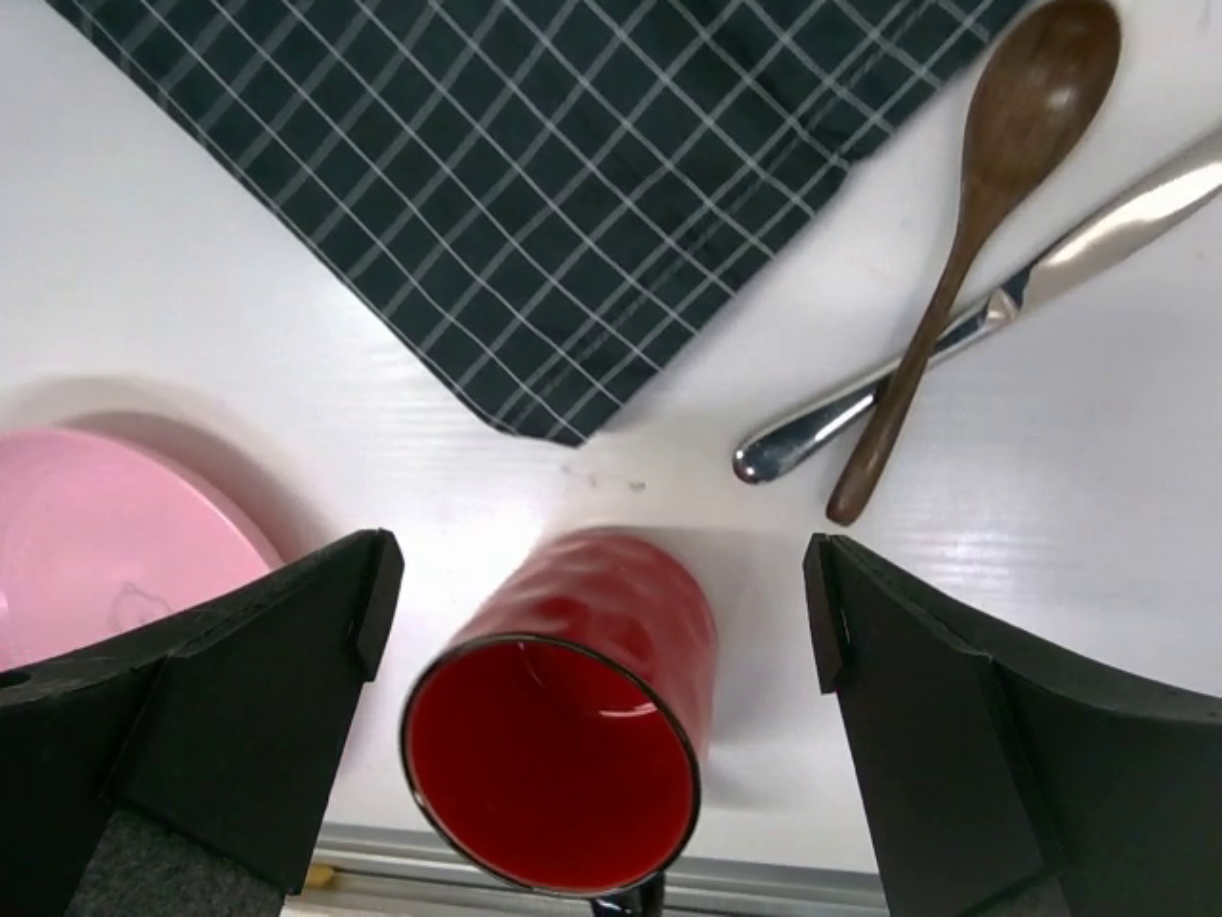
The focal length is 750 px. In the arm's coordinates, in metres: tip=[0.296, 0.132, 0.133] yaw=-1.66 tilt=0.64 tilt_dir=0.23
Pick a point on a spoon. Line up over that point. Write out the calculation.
Spoon: pixel (1045, 81)
Where the gripper would land: (689, 421)
Offset right in the image ~ 0.095 m
Offset up in the image ~ 0.101 m
Image right, in the arm's axes = (cos(yaw), sin(yaw)) = (cos(-1.66), sin(-1.66)) = (-0.089, -0.996)
Image up, in the arm's axes = (-sin(yaw), cos(yaw)) = (0.996, -0.089)
Move = offset right * image right + offset up * image up = 0.095 * (-0.089, -0.996) + 0.101 * (0.996, -0.089) = (0.092, -0.104) m
Goal = tip + move = (0.296, 0.132) + (0.092, -0.104) = (0.388, 0.028) m
Distance to move = sqrt(0.092**2 + (-0.104)**2) = 0.139 m
Lined up to begin with (within 0.02 m)? 0.139 >= 0.02, so no
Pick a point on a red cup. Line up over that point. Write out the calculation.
Red cup: pixel (558, 721)
Where the gripper would land: (689, 421)
Offset right in the image ~ -0.044 m
Offset up in the image ~ -0.114 m
Image right, in the arm's axes = (cos(yaw), sin(yaw)) = (cos(-1.66), sin(-1.66)) = (-0.089, -0.996)
Image up, in the arm's axes = (-sin(yaw), cos(yaw)) = (0.996, -0.089)
Move = offset right * image right + offset up * image up = -0.044 * (-0.089, -0.996) + (-0.114) * (0.996, -0.089) = (-0.110, 0.054) m
Goal = tip + move = (0.296, 0.132) + (-0.110, 0.054) = (0.186, 0.186) m
Distance to move = sqrt((-0.110)**2 + 0.054**2) = 0.123 m
Lined up to begin with (within 0.02 m)? 0.123 >= 0.02, so no
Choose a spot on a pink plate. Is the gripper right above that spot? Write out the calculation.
Pink plate: pixel (117, 539)
Where the gripper would land: (689, 421)
Offset right in the image ~ -0.245 m
Offset up in the image ~ -0.062 m
Image right, in the arm's axes = (cos(yaw), sin(yaw)) = (cos(-1.66), sin(-1.66)) = (-0.089, -0.996)
Image up, in the arm's axes = (-sin(yaw), cos(yaw)) = (0.996, -0.089)
Move = offset right * image right + offset up * image up = -0.245 * (-0.089, -0.996) + (-0.062) * (0.996, -0.089) = (-0.040, 0.250) m
Goal = tip + move = (0.296, 0.132) + (-0.040, 0.250) = (0.256, 0.382) m
Distance to move = sqrt((-0.040)**2 + 0.250**2) = 0.253 m
Lined up (within 0.02 m)? 0.253 >= 0.02, so no
